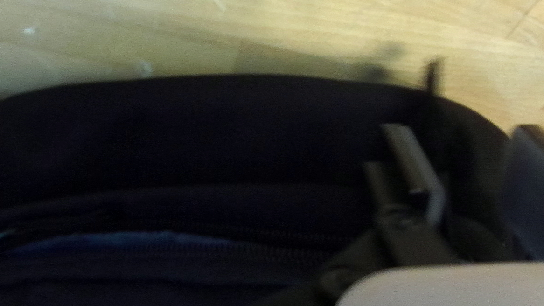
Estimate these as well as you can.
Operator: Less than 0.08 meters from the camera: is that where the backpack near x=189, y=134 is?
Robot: nope
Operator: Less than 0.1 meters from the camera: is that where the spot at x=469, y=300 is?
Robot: yep
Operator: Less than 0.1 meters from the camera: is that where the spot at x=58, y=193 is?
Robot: nope
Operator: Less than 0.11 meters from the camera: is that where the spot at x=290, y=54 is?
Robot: nope
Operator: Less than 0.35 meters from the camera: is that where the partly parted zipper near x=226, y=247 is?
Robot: yep
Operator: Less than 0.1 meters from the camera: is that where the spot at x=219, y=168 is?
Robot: nope
